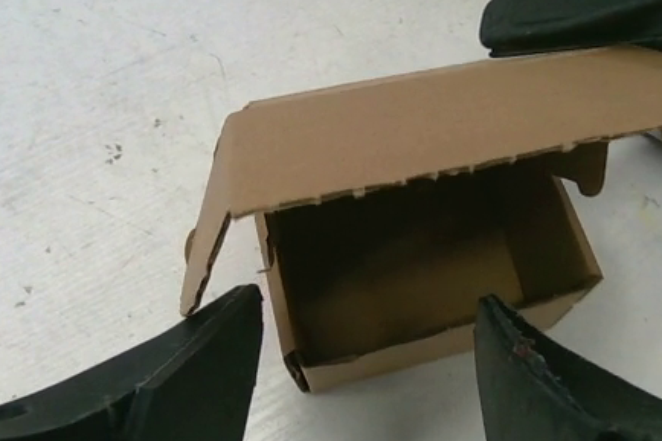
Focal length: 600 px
How much approach distance remains between the fingertips and the box located at <404, 197>? (Unit: cm)
Answer: ~11.7 centimeters.
Is the arm lined up on the box located at <404, 197>, give or take 4.6 centimeters? Reply YES or NO.
Answer: NO.
